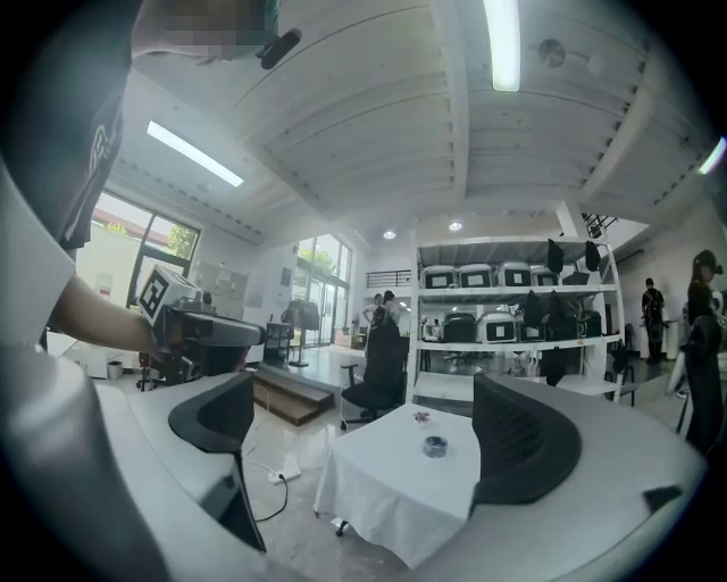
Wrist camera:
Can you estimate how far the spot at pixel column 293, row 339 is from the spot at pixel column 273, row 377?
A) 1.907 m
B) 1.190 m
A) 1.907 m
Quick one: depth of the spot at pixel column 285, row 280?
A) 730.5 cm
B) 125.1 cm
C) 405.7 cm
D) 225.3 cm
C) 405.7 cm
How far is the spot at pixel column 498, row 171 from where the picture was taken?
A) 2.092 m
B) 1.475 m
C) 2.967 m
B) 1.475 m
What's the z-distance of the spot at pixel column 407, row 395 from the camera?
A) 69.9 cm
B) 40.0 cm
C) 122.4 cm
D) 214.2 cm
C) 122.4 cm
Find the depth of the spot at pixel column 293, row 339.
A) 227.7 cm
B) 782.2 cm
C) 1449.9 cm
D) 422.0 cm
D) 422.0 cm
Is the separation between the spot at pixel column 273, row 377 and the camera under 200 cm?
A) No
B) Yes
A) No
